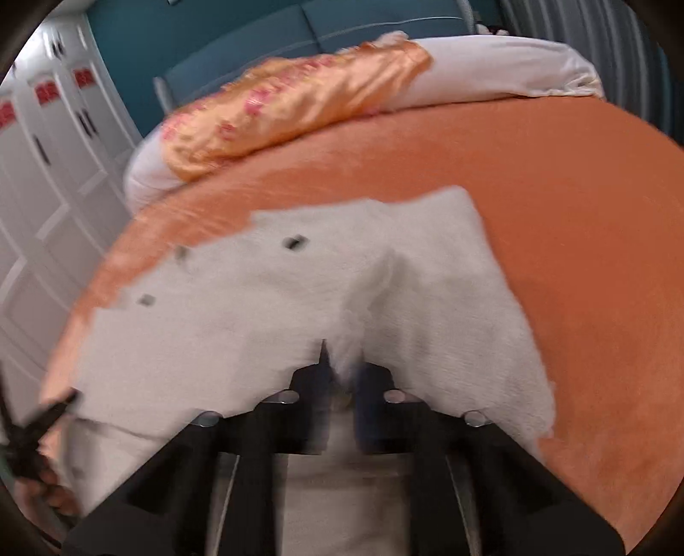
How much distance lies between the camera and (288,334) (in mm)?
161

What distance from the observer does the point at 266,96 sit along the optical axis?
49.7 cm

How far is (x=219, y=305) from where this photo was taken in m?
0.207

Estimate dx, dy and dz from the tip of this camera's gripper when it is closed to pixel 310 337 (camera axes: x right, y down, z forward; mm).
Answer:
(-20, -1, 23)

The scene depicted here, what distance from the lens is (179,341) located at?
0.194 m

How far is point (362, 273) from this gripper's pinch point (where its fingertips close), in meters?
0.058

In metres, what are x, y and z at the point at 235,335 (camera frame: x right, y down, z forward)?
(-0.077, 0.042, 0.177)

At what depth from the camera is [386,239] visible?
0.599 ft

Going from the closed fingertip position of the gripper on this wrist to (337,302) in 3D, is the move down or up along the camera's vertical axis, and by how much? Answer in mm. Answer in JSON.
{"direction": "up", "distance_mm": 21}

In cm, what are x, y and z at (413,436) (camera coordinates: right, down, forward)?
(2.1, 4.7, 6.6)

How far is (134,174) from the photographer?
0.628 metres

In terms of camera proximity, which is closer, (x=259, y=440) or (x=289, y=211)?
(x=259, y=440)

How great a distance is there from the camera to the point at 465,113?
39.0 cm

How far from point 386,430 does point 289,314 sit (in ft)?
0.375

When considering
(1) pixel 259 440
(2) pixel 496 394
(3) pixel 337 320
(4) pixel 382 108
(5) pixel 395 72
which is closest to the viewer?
(1) pixel 259 440

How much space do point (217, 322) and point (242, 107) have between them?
576mm

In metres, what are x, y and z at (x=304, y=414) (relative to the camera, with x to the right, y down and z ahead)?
(-0.013, 0.045, 0.079)

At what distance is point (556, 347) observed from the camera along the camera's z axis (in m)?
0.105

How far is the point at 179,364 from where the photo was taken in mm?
177

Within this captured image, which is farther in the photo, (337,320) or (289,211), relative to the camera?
(289,211)

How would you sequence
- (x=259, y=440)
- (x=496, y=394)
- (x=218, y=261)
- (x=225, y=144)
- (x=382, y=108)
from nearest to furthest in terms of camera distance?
(x=259, y=440) → (x=496, y=394) → (x=218, y=261) → (x=382, y=108) → (x=225, y=144)

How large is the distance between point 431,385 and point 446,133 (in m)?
0.366

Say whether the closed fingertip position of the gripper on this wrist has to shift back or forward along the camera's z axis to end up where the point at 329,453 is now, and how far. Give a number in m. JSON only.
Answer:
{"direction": "back", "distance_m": 0.023}

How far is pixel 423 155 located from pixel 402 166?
0.039 m

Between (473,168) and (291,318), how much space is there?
9.59 inches

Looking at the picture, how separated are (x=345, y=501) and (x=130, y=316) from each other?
32.3cm

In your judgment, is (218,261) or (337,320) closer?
(337,320)
